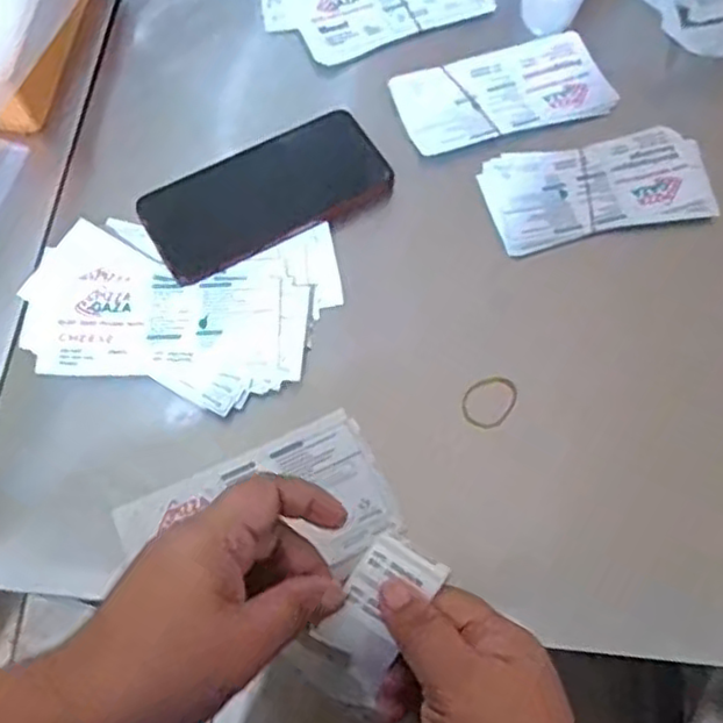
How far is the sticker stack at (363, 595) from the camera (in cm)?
34.0
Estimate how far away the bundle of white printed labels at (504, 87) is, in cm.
56.9
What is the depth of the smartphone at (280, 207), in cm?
53.3
